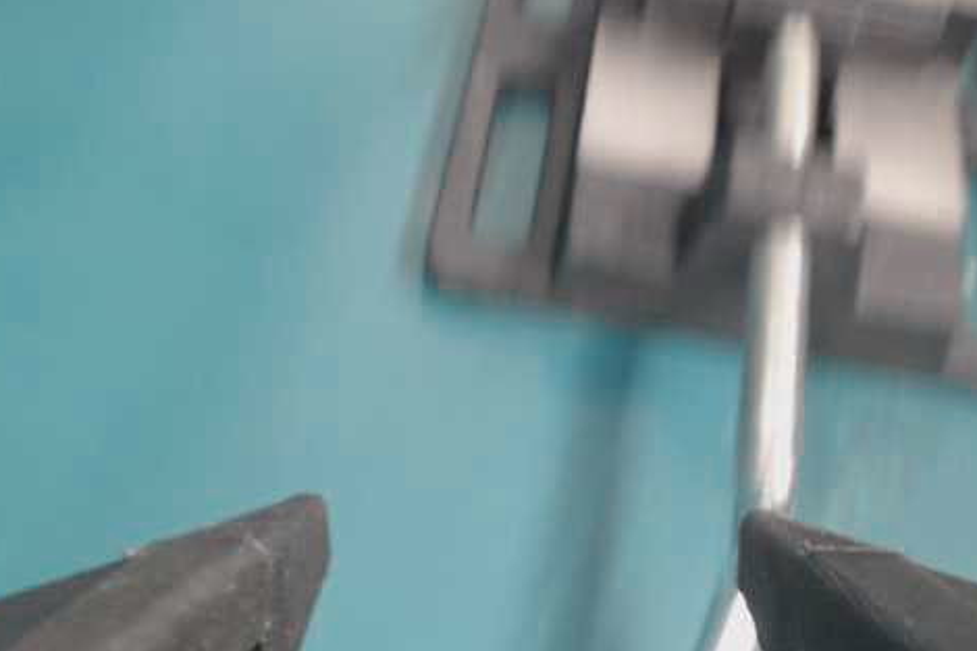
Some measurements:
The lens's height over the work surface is 25.9 centimeters.
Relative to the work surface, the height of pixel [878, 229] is 2.8 centimeters.
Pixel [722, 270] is 2.9 centimeters above the work surface.
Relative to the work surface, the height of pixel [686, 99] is 2.8 centimeters.
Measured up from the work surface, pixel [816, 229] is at 4.8 centimeters.
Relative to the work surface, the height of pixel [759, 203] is 5.1 centimeters.
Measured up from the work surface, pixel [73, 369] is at 0.0 centimeters.
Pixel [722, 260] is 3.2 centimeters above the work surface.
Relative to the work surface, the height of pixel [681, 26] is 3.2 centimeters.
